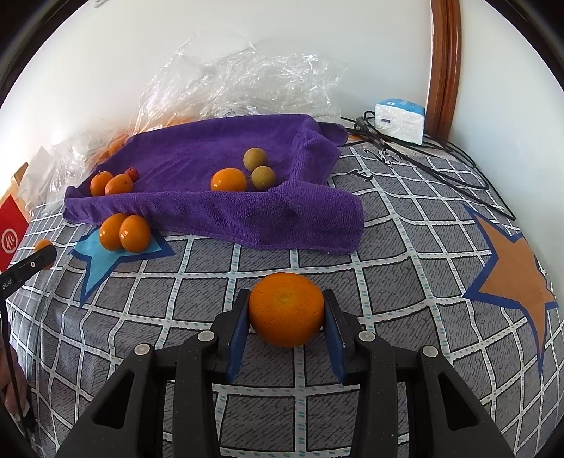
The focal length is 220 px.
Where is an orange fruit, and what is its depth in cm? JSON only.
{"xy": [286, 309], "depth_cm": 9.6}
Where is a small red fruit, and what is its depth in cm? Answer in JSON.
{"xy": [132, 172], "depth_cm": 23.8}
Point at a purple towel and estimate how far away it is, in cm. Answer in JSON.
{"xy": [302, 212], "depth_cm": 14.1}
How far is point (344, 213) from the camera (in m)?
0.14
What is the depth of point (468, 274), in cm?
12.4
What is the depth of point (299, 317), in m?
0.10
